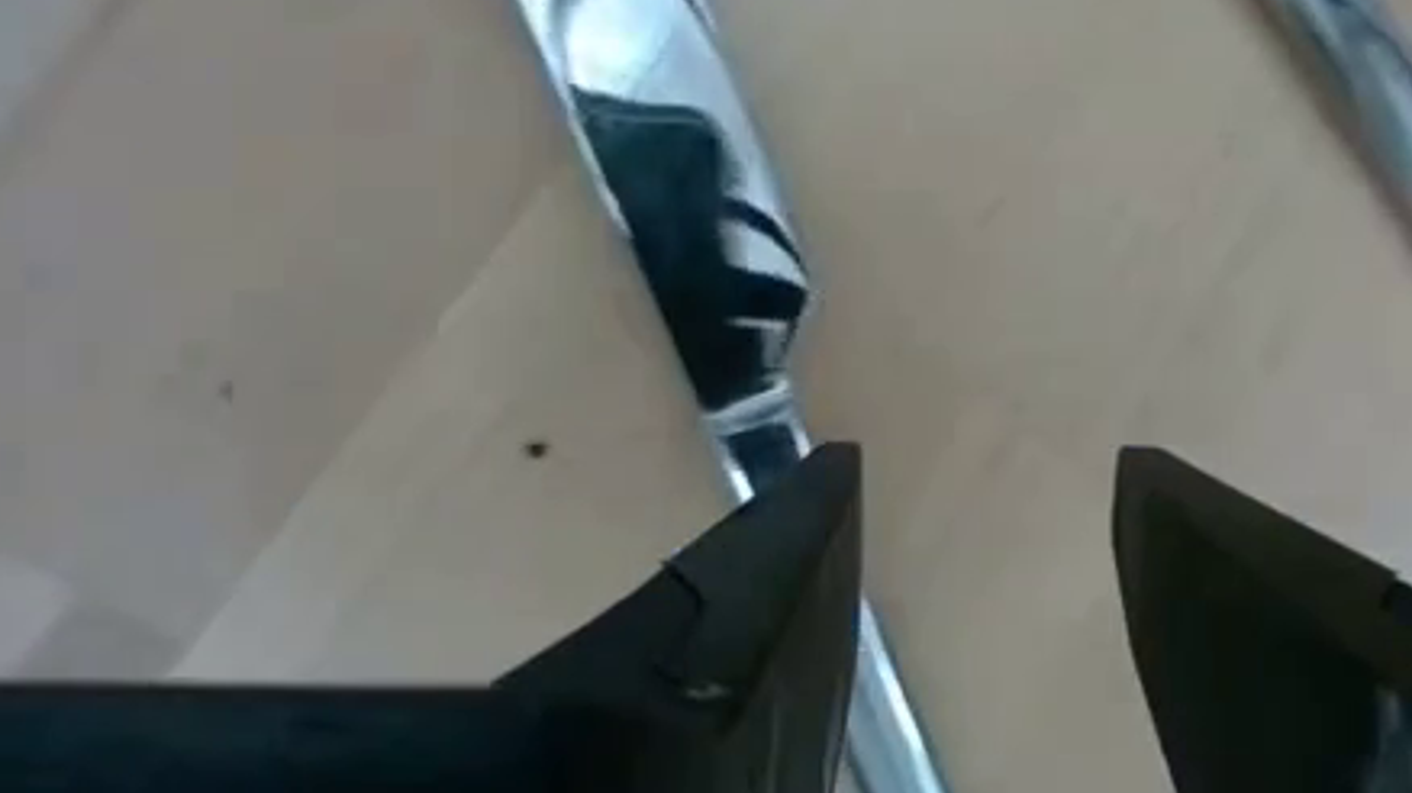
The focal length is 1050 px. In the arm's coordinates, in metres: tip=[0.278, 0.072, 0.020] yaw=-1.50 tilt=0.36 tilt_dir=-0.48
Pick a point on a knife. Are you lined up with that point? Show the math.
Knife: pixel (627, 143)
Where the gripper would land: (897, 450)
Offset right in the picture ≈ -0.034 m
Offset up in the picture ≈ 0.039 m
Picture right, in the arm's axes = (cos(yaw), sin(yaw)) = (cos(-1.50), sin(-1.50)) = (0.071, -0.997)
Picture up, in the arm's axes = (-sin(yaw), cos(yaw)) = (0.997, 0.071)
Move = offset right · picture right + offset up · picture up = -0.034 · (0.071, -0.997) + 0.039 · (0.997, 0.071) = (0.036, 0.037) m
Target = tip + move = (0.278, 0.072) + (0.036, 0.037) = (0.314, 0.109) m
Distance to move = √(0.036² + 0.037²) = 0.052 m
Lined up (within 0.02 m)? 0.052 ≥ 0.02, so no
